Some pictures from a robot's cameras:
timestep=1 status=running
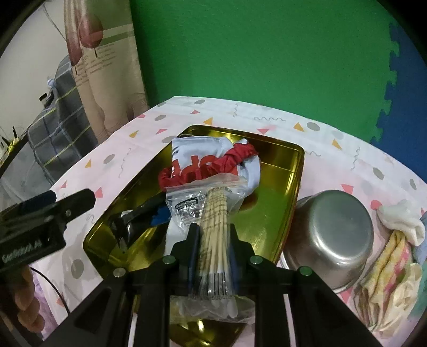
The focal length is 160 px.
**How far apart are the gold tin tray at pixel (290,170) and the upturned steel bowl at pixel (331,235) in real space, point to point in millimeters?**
It's about 118 mm.

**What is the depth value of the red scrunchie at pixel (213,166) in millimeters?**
The red scrunchie at pixel (213,166) sits about 183 mm away.

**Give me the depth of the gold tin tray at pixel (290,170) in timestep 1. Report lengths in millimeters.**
Roughly 212 mm.

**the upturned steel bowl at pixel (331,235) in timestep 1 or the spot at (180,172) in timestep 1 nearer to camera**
The upturned steel bowl at pixel (331,235) in timestep 1 sits closer.

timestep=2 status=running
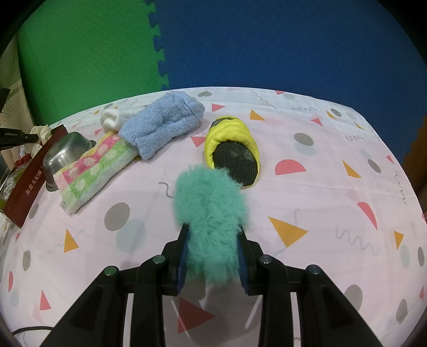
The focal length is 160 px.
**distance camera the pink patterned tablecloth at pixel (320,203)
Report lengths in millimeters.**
Looks like 135 mm.

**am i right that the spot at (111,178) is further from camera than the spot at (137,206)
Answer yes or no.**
Yes.

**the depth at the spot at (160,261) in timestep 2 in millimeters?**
75 mm from the camera.

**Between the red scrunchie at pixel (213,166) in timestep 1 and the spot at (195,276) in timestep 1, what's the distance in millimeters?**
Close to 124 mm.

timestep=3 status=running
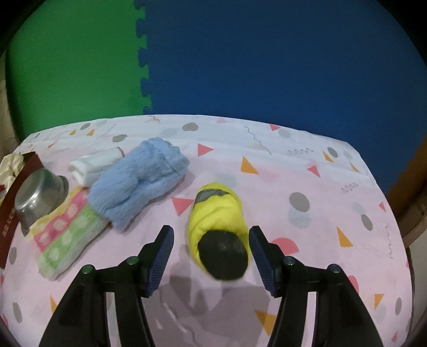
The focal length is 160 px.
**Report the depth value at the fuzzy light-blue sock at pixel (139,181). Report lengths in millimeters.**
156 mm.

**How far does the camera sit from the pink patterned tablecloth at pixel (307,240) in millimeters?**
153 mm.

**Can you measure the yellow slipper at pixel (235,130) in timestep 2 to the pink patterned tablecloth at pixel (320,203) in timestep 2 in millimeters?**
Best guess: 112 mm.

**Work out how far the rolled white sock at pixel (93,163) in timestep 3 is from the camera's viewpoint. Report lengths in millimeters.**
145 mm.

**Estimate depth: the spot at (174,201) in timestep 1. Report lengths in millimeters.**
152 mm, roughly.

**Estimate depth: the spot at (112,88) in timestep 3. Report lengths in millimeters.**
Its depth is about 298 mm.

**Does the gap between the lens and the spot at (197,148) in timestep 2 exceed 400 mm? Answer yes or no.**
No.

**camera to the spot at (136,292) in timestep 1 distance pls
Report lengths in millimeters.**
It's 64 mm away.

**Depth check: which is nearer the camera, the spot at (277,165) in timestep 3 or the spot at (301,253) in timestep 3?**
The spot at (301,253) in timestep 3 is nearer the lens.

